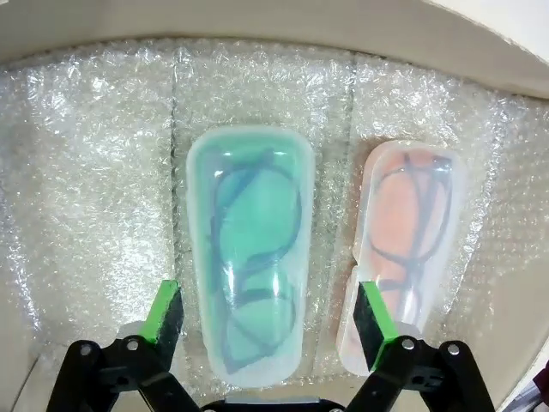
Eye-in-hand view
Is the mint-green case at (249, 250) more than 4 centimeters wide, edge to edge? Write 1 for yes and 0 for no.
Answer:
1
Give the depth of the pink case at (413, 232) relative to the camera. (in cm)
Answer:
about 17.0 centimeters
I want to know how far the bubble wrap at (94, 196) is from the camera. (in cm)
Answer:
about 15.6 centimeters
